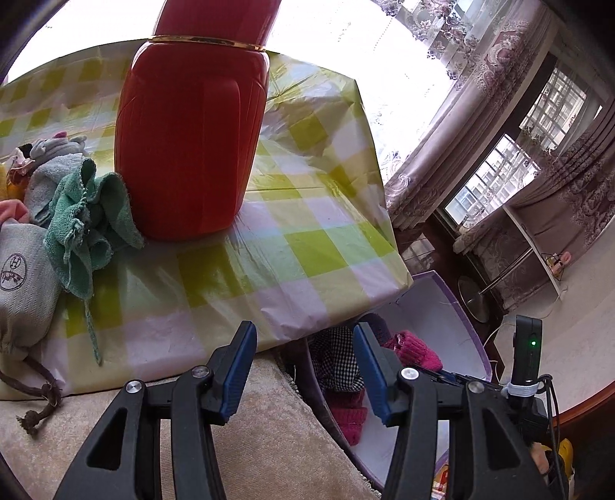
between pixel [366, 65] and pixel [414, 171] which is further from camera Pixel [414, 171]
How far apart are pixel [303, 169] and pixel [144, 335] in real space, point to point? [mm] 320 millimeters
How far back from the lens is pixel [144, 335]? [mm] 139 millimeters
